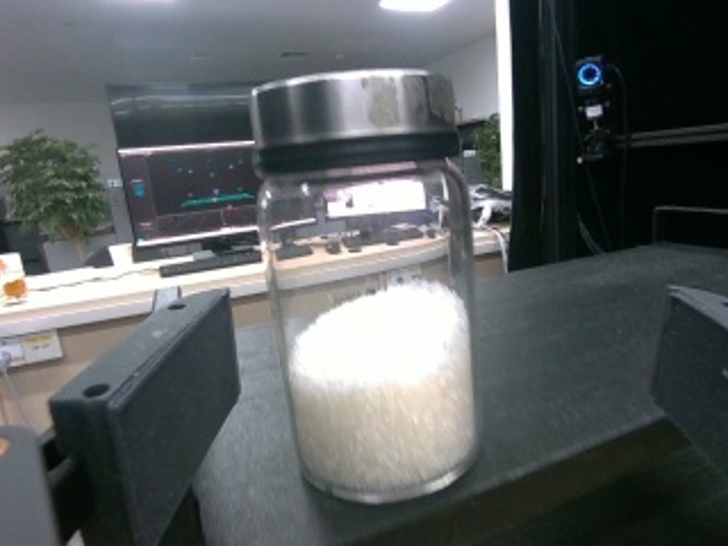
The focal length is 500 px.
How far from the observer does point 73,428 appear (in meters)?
0.066

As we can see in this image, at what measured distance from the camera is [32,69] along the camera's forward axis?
4.858 m

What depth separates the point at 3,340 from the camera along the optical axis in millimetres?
1396

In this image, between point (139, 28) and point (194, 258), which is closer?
point (194, 258)

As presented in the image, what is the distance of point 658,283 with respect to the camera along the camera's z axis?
29.9 cm

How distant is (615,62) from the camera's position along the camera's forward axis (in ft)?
3.734

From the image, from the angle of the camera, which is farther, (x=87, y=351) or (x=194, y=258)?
(x=194, y=258)

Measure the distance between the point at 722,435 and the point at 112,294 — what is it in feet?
5.237

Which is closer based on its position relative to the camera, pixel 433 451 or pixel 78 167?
pixel 433 451

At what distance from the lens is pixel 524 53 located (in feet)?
3.986

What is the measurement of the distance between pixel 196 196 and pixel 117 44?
390.3 centimetres

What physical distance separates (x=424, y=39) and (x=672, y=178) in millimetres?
4690

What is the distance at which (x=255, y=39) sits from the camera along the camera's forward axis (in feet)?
17.039

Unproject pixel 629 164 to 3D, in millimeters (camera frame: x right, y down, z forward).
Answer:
(665, -271, 1186)

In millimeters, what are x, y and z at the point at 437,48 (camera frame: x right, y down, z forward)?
(798, -2400, 5229)

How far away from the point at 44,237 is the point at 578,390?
454.7 cm

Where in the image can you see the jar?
(376, 342)

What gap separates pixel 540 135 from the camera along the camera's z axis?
127.9 cm
